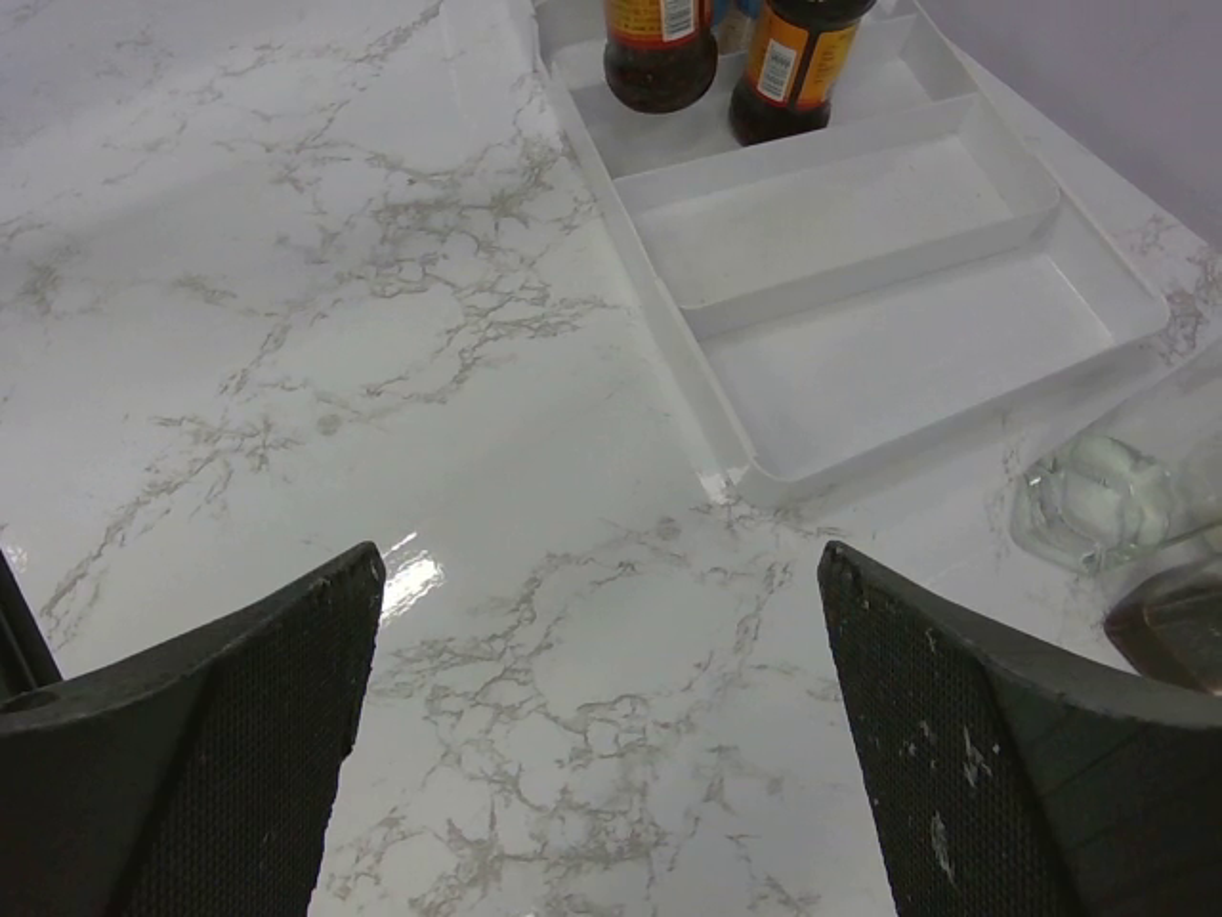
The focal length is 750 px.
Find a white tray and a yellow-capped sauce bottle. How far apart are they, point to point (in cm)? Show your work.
White tray: pixel (860, 281), depth ≈ 44.6 cm
Yellow-capped sauce bottle: pixel (804, 37), depth ≈ 41.5 cm
Difference across the image ≈ 13.7 cm
Depth difference = 44.6 - 41.5 = 3.1 cm
Distance = √(difference across the image² + depth difference²) = √(13.7² + 3.1²) = 14.0 cm
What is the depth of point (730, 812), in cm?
34.3
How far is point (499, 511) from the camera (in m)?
0.396
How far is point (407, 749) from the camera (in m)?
0.347
